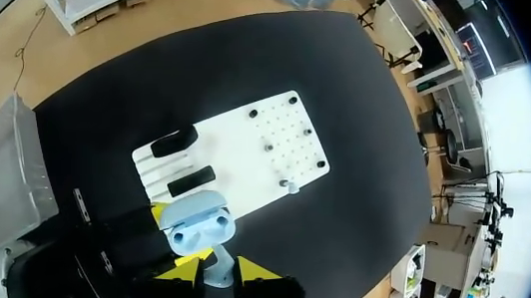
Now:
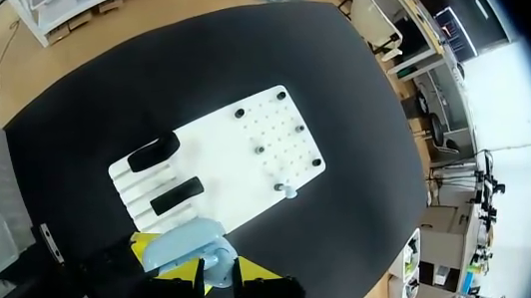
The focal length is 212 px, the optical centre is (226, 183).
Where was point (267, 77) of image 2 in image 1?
[282, 82]
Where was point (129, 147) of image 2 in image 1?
[152, 135]
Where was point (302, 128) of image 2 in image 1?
[310, 131]
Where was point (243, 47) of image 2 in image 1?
[261, 53]
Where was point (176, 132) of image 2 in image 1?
[195, 125]
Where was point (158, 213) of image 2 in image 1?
[173, 195]
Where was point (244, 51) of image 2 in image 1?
[262, 57]
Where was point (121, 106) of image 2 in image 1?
[147, 98]
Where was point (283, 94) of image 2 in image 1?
[295, 99]
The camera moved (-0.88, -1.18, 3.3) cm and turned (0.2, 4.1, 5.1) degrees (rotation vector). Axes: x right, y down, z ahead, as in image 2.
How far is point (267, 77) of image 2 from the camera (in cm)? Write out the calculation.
In image 1: (282, 82)
Lens distortion: too large to triangulate
Depth ≈ 31.1 cm
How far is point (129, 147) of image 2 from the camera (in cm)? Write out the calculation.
In image 1: (152, 135)
Lens distortion: too large to triangulate
Depth ≈ 26.4 cm
